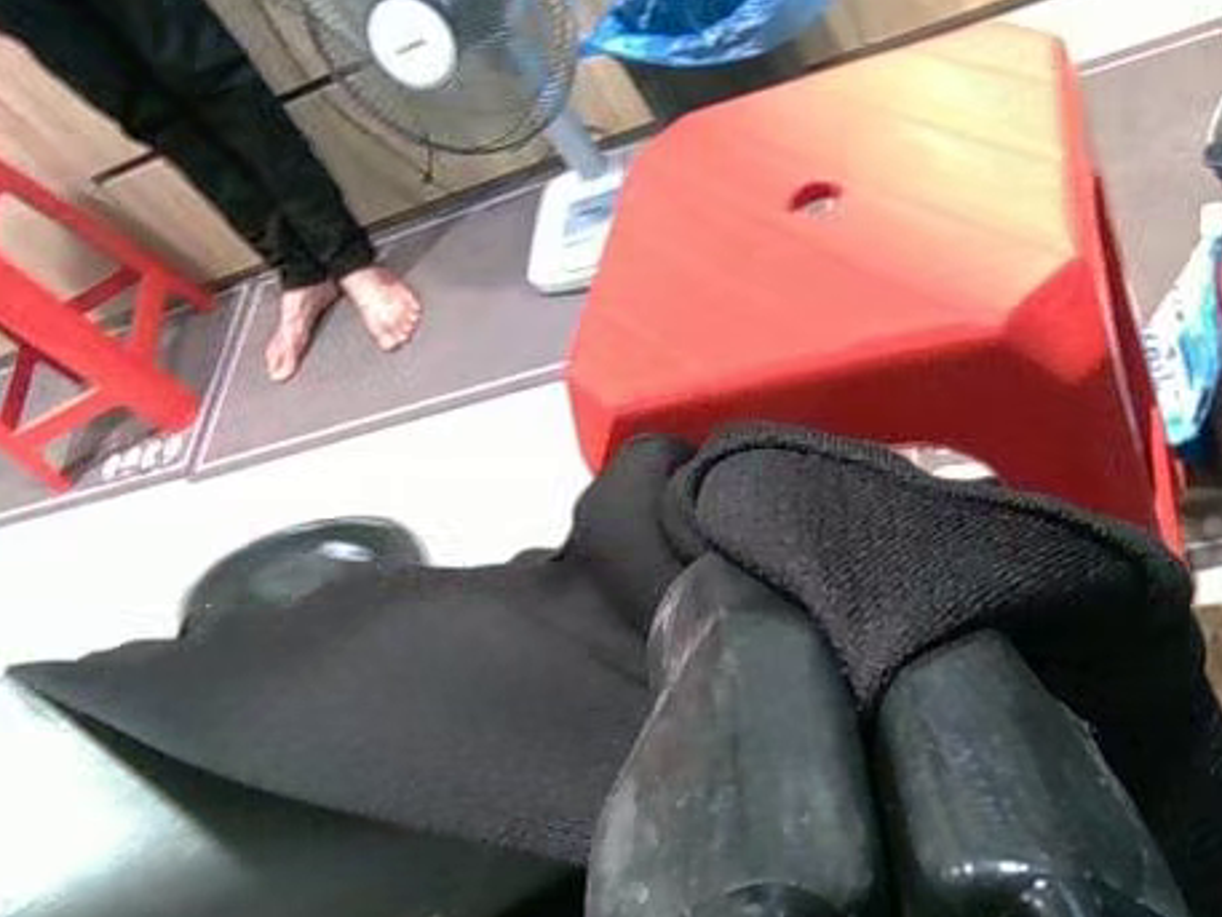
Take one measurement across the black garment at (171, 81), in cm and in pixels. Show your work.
Physical span ≈ 17.3 cm
Edge pixels: (129, 131), (221, 23)
Span in pixels = √((221 − 129)² + (131 − 23)²) = 142 px
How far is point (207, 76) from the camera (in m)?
1.232
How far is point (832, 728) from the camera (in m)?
0.064
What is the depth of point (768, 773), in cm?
6.0
